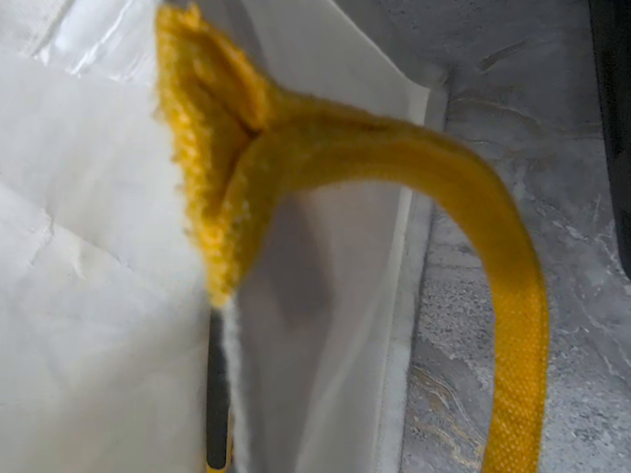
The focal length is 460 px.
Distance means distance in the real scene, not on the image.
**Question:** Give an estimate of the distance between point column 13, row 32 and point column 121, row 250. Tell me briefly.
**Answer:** Roughly 134 millimeters.

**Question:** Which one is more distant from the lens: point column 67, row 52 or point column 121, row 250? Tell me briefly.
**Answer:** Point column 121, row 250 lies farther out.

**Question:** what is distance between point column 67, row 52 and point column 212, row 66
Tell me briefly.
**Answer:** It comes to 124 millimeters.

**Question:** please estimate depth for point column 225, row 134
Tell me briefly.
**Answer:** Its depth is about 63 millimeters.

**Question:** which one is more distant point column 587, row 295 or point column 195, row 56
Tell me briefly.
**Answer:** Point column 587, row 295 is further away.

